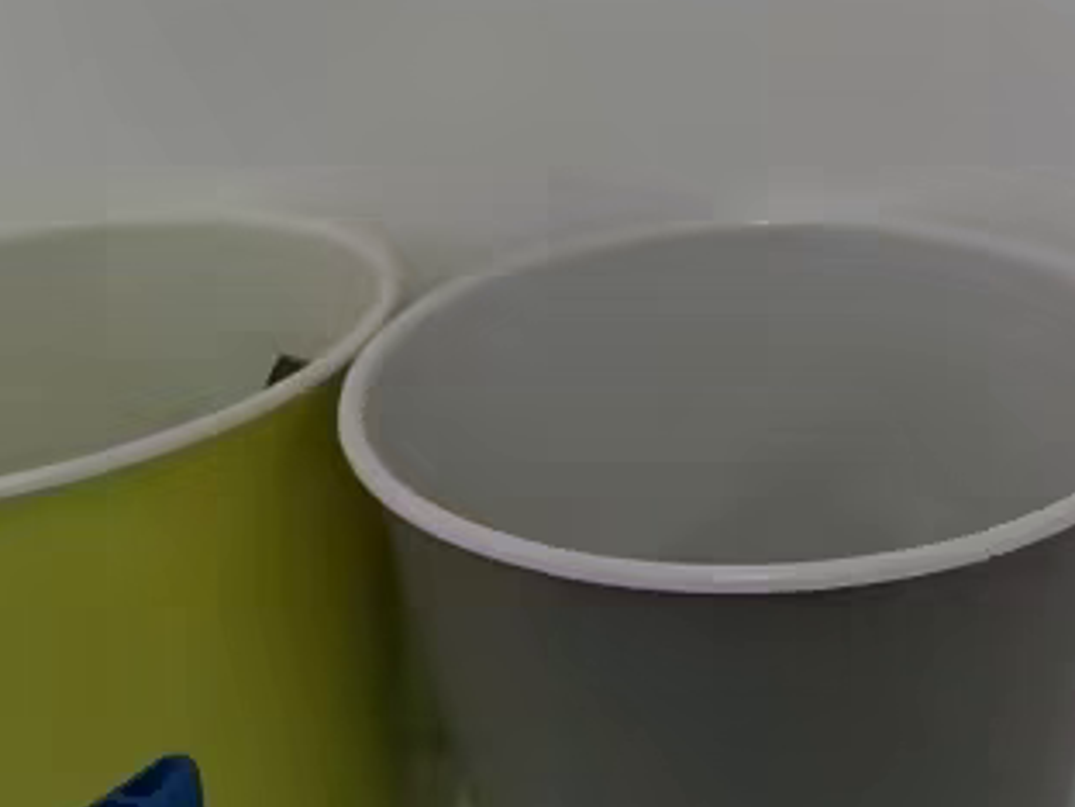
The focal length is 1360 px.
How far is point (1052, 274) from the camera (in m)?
0.388
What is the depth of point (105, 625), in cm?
32.4
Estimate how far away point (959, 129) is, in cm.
41.0
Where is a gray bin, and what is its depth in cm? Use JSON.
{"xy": [766, 667], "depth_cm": 26.8}
